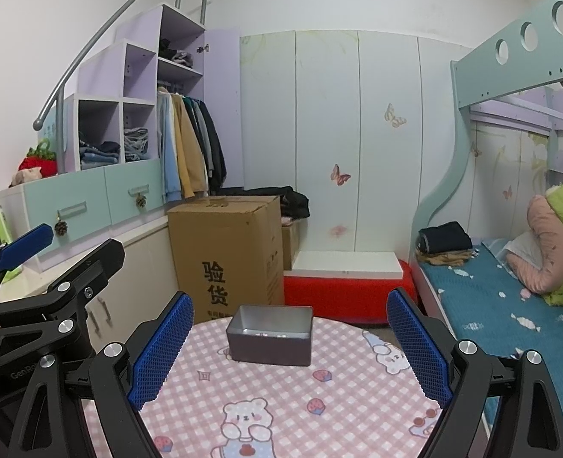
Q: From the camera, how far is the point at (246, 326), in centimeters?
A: 52.1
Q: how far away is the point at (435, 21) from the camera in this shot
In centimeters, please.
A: 113.3
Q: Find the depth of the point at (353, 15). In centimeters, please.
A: 127.0
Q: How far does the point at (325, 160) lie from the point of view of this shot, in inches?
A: 63.5
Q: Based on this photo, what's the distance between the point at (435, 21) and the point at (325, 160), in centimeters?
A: 132.4
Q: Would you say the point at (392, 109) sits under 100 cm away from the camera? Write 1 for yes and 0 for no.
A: 0
